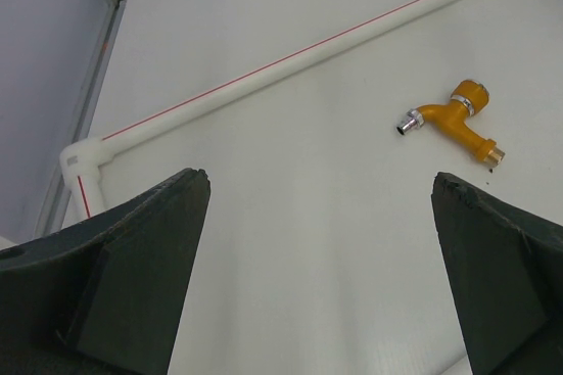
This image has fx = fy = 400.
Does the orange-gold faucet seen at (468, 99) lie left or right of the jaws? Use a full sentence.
With respect to the fingers, the orange-gold faucet seen at (468, 99) is located on the right.

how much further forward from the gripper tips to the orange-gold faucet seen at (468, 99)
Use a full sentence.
The remaining forward travel before the fingers are even with the orange-gold faucet seen at (468, 99) is 23.1 centimeters.

